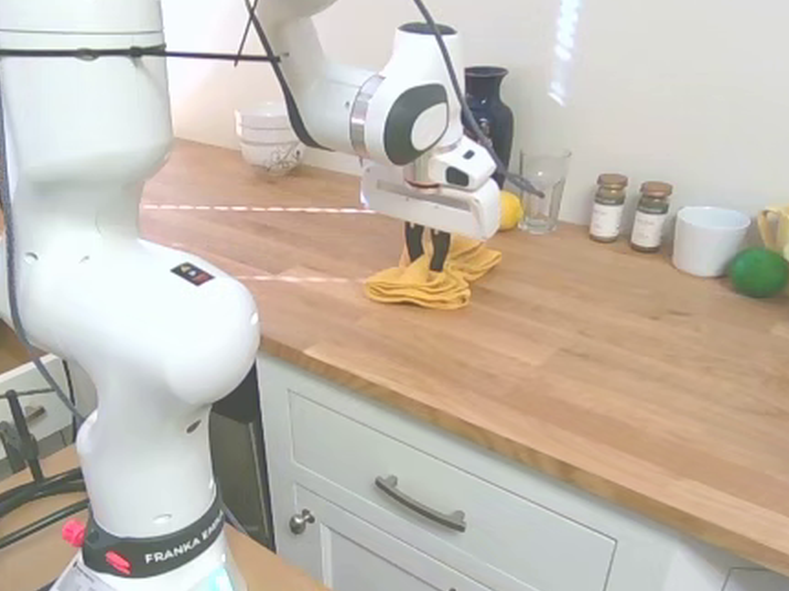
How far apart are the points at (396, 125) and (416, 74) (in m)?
0.069
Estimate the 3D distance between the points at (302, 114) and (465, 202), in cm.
23.8
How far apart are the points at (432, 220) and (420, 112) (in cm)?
20.4
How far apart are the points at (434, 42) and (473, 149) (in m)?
0.151
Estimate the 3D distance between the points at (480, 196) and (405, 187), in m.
0.117
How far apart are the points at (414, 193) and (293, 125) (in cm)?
19.5
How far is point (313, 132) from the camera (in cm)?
85.2
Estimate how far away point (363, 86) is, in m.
0.802
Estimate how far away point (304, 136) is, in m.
0.867
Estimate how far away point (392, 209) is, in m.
1.006
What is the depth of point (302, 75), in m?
0.805
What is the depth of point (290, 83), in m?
0.810
